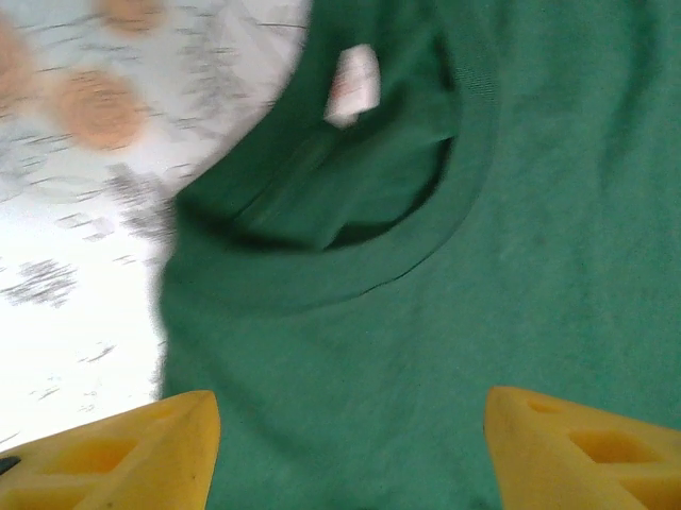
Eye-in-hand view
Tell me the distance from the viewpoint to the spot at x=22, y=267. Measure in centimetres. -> Approx. 14.3 centimetres.
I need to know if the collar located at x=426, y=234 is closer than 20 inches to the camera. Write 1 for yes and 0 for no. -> 1
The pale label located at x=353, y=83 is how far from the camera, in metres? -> Approx. 0.183 metres.
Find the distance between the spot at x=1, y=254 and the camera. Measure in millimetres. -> Approx. 140 millimetres.
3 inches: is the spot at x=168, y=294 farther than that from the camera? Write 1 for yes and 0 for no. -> 1
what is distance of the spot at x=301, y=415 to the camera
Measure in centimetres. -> Approx. 20.0 centimetres.
